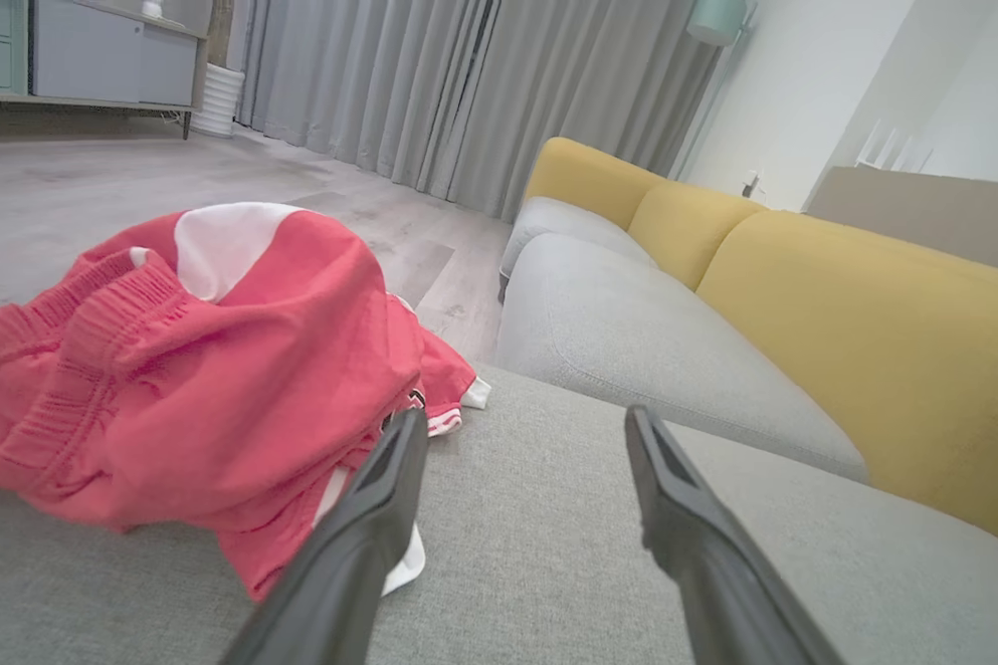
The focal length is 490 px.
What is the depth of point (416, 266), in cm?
192.1
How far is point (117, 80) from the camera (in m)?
1.861
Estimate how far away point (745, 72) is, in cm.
271.7
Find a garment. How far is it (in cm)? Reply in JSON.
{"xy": [183, 381], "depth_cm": 15.8}
